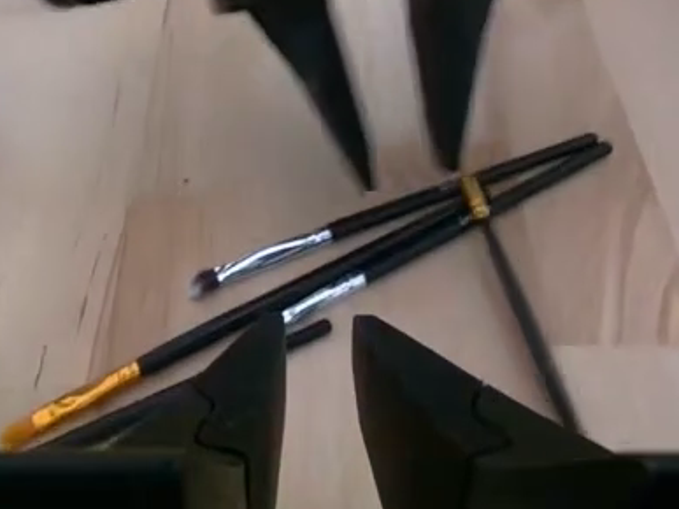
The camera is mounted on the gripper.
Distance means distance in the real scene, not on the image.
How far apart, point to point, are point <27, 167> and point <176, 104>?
2.5 inches

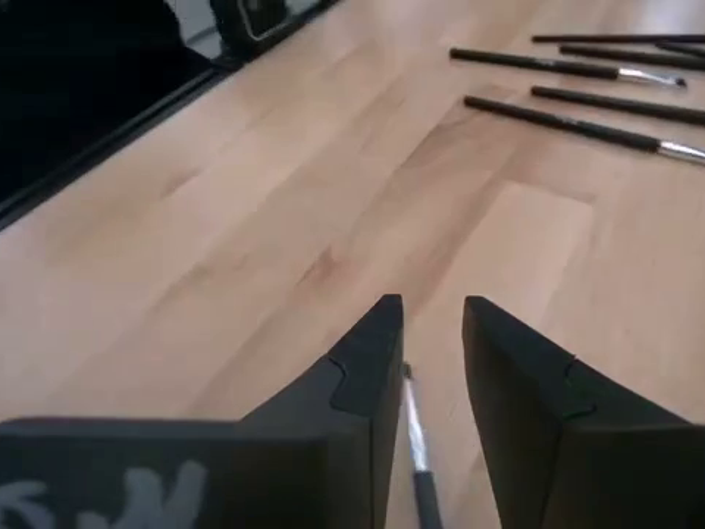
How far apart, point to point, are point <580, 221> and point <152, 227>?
7.8 inches

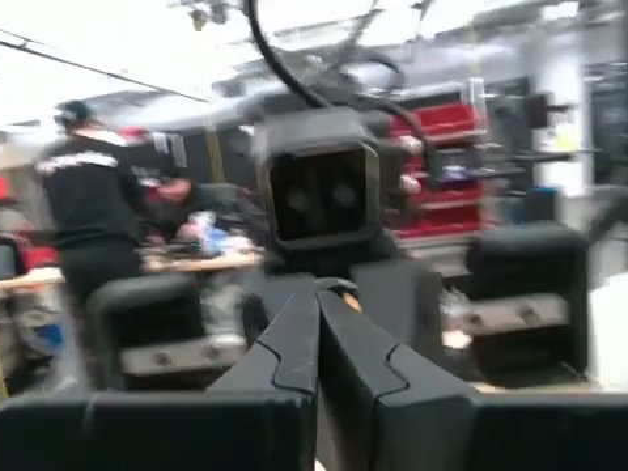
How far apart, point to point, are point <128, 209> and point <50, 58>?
106.4 inches

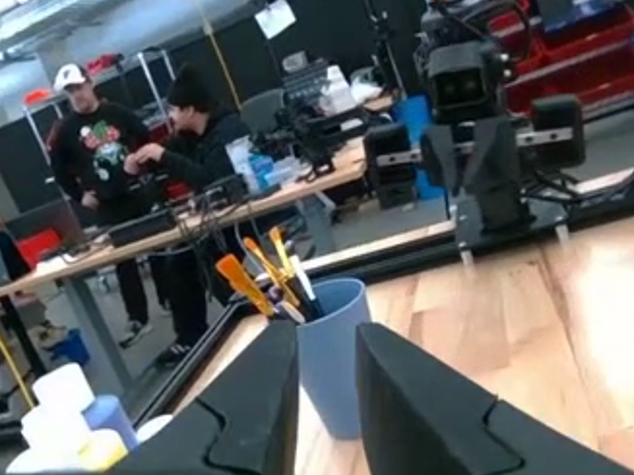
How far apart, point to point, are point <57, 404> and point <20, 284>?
96.9 inches

